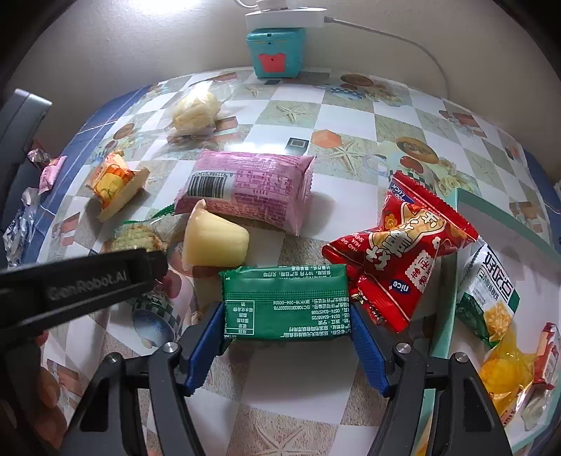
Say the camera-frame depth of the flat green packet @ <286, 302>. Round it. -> Roughly 11 cm.
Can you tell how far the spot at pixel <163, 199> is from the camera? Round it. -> Roughly 18 cm.
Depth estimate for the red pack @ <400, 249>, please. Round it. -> Roughly 11 cm.
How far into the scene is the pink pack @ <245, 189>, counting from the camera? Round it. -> Roughly 13 cm.
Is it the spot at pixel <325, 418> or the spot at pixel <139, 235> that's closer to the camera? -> The spot at pixel <325, 418>.
